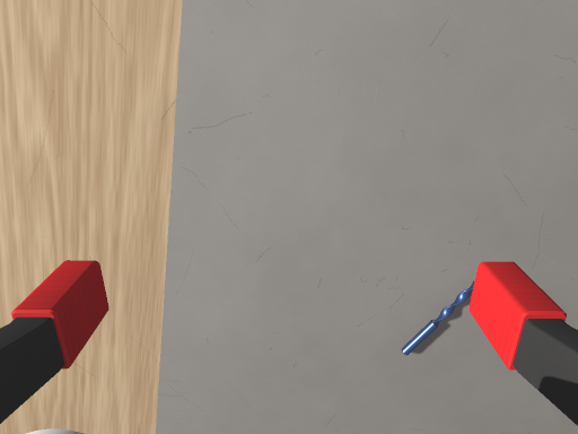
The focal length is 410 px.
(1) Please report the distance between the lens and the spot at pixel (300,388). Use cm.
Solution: 26.2 cm
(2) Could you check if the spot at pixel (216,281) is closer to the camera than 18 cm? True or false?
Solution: false
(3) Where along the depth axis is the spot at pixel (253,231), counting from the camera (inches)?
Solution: 8.6 in
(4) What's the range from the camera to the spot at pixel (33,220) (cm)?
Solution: 21.4 cm
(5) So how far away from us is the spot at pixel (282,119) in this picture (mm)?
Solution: 197 mm
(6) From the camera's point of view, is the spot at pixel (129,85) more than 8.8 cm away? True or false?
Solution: true
